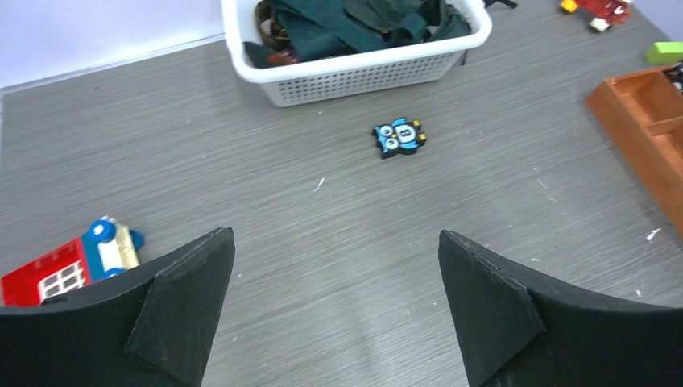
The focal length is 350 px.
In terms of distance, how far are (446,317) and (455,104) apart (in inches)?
12.65

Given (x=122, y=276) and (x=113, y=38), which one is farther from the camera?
(x=113, y=38)

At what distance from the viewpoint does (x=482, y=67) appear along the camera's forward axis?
0.577 metres

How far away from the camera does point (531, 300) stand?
0.258 feet

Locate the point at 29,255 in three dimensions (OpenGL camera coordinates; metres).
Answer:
(-0.398, -0.077, -0.439)

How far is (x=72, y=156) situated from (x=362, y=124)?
1.405 feet

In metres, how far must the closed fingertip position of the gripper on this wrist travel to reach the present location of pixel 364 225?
0.311

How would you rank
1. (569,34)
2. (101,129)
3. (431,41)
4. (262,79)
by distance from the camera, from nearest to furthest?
(262,79) → (431,41) → (101,129) → (569,34)

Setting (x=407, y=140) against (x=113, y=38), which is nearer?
(x=407, y=140)

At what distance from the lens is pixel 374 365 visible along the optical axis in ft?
1.269

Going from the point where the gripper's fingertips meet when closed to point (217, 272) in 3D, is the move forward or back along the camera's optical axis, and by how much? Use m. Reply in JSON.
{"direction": "back", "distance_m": 0.021}

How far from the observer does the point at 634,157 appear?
1.604 feet

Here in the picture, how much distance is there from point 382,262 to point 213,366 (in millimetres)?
229

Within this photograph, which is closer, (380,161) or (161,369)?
(161,369)

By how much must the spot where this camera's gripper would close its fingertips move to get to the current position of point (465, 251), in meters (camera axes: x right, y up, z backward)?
(0.045, -0.001, 0.031)

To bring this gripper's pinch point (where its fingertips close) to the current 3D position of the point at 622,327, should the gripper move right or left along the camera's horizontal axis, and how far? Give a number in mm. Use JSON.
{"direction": "right", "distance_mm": 46}

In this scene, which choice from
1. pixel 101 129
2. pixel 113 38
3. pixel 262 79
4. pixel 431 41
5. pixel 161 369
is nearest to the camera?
pixel 161 369

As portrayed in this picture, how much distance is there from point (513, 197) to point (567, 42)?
1.118ft

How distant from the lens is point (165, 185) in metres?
0.483

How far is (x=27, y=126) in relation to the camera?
0.527 metres

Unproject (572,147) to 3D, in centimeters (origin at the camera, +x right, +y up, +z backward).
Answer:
(34.2, 7.2, -51.1)

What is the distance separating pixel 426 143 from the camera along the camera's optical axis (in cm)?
51.3

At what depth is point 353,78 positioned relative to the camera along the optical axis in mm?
488

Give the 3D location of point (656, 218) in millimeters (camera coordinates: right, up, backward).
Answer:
(425, -31, -463)

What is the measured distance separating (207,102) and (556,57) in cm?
58.6

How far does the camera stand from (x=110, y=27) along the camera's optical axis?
0.552 metres

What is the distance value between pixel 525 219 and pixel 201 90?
51.9 cm
